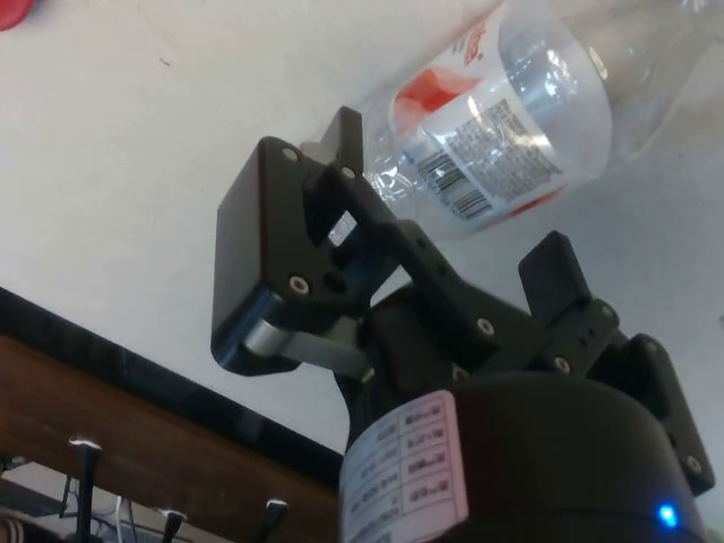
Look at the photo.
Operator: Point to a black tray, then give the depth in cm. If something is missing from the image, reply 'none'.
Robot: none
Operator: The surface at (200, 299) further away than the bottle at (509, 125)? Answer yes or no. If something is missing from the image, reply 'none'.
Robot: yes
